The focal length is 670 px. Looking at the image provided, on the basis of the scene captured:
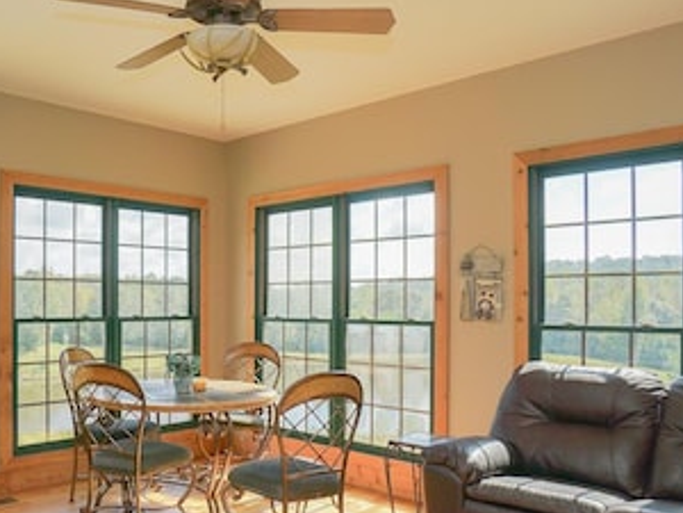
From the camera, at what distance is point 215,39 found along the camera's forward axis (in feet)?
8.83

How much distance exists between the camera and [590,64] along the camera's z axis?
14.1 ft

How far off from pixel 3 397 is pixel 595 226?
4.13m

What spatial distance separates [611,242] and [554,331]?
63 cm

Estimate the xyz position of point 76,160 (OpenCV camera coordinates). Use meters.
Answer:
(-2.10, -0.76, 5.02)

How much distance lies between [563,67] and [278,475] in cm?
299

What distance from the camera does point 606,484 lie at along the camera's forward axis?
339 centimetres

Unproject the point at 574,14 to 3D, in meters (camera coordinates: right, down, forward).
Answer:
(1.21, -1.29, 3.84)

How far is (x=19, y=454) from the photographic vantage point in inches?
180

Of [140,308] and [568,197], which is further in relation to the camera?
[140,308]

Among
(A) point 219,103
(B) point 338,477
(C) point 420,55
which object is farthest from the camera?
(A) point 219,103

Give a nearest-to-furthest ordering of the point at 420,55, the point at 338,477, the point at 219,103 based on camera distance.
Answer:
the point at 338,477
the point at 420,55
the point at 219,103

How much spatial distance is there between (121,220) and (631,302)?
12.3 feet

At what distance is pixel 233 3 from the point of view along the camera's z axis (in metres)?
2.62

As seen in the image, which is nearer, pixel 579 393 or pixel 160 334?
pixel 579 393

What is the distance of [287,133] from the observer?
5798mm

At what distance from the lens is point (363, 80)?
15.6 feet

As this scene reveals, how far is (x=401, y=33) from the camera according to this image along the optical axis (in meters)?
3.96

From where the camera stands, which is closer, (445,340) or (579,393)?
(579,393)

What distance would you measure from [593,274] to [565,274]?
0.16 metres

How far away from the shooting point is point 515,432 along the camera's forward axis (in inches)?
147

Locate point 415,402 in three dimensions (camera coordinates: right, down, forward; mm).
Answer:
(512, 1072, 4995)

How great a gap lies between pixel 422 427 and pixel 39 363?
290cm
